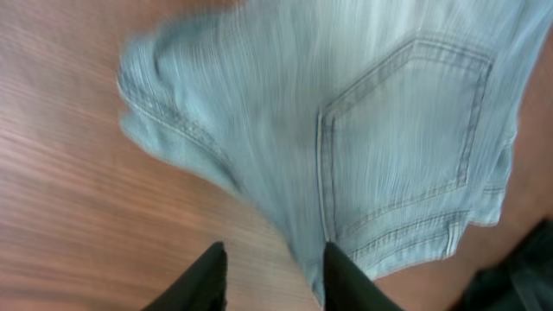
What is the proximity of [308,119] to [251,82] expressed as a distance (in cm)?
5.2

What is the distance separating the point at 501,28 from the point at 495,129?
0.344 feet

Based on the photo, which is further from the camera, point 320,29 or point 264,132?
point 264,132

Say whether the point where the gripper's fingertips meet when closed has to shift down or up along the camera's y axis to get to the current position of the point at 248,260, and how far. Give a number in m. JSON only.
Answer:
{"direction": "down", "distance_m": 0.060}

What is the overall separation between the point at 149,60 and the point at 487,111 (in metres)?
0.293

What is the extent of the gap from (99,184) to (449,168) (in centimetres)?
31.0

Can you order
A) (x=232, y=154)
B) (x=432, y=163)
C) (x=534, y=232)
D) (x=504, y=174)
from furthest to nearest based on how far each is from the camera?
(x=534, y=232) > (x=504, y=174) > (x=432, y=163) > (x=232, y=154)

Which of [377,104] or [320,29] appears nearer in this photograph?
[320,29]

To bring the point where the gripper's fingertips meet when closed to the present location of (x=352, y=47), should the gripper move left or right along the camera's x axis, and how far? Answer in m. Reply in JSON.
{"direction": "right", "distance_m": 0.052}

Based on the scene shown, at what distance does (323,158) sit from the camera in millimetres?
224

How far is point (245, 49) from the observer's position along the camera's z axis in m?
0.165

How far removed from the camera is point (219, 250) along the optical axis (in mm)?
85

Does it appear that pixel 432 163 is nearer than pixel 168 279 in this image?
No

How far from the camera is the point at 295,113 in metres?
0.197

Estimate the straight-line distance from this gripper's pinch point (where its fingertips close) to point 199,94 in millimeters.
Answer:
111

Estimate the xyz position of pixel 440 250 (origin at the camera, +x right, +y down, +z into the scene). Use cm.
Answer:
(21.3, 12.4, 36.3)

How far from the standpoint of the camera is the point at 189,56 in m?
0.156

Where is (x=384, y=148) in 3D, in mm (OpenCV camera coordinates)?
(92, -7, 241)

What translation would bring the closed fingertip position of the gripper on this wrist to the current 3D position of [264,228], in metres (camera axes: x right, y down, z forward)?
(-0.009, 0.028, 0.145)

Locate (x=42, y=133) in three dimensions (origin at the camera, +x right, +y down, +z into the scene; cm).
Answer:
(-12.7, -1.2, 15.1)

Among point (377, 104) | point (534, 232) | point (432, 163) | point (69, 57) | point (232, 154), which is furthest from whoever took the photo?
point (534, 232)

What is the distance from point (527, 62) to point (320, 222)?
23.7cm

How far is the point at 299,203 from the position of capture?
0.781ft

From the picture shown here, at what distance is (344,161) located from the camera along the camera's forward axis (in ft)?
0.765

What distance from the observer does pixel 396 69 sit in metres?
0.207

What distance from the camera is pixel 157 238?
0.684 feet

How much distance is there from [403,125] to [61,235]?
266 mm
